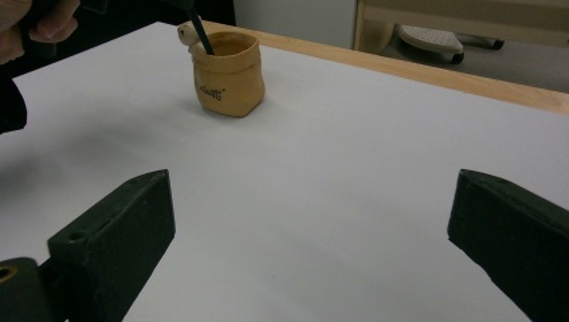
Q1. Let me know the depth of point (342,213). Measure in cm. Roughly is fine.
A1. 24cm

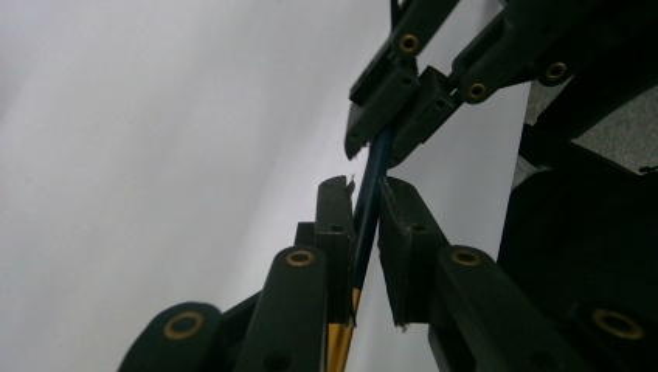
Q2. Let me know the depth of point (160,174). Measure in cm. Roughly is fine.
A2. 19cm

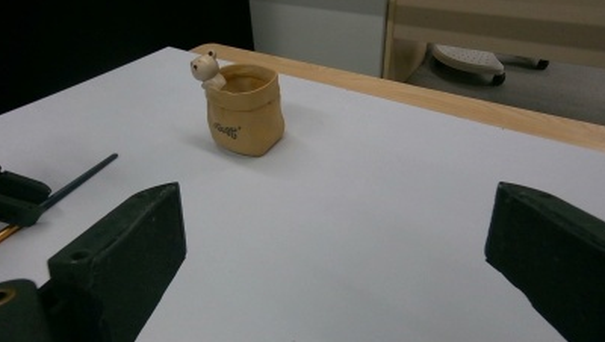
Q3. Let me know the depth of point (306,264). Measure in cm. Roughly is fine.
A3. 25cm

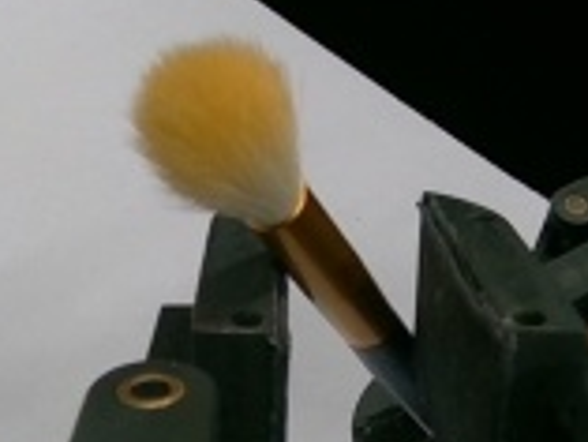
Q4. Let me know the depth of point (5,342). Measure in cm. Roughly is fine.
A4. 25cm

